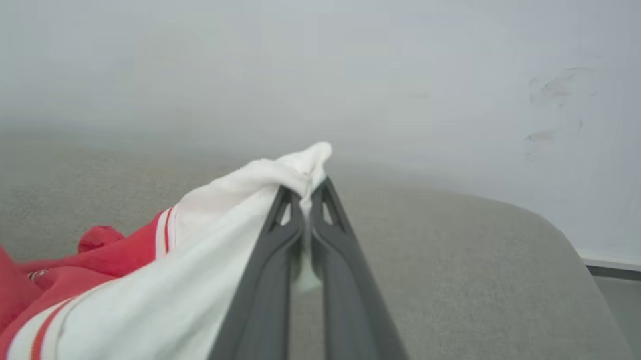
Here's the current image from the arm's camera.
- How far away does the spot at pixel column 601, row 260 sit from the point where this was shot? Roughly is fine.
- Roughly 29 in from the viewpoint.
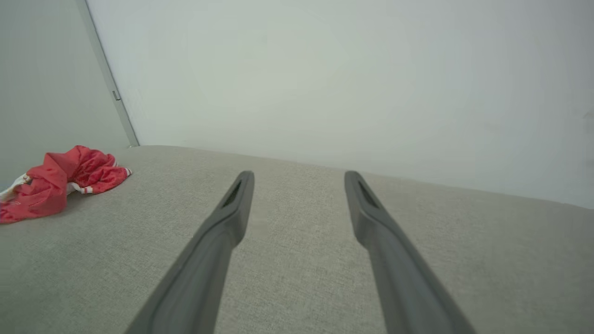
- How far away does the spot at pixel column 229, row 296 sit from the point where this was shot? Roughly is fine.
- Roughly 9 in from the viewpoint.
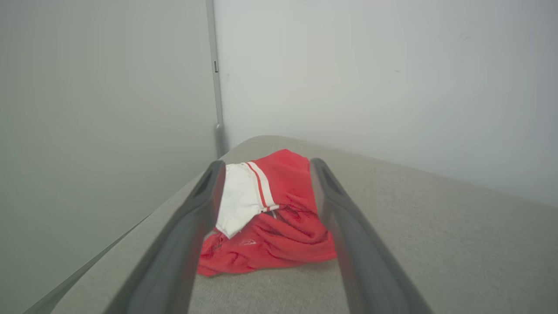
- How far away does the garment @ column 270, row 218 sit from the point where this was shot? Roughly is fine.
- Roughly 10 in from the viewpoint.
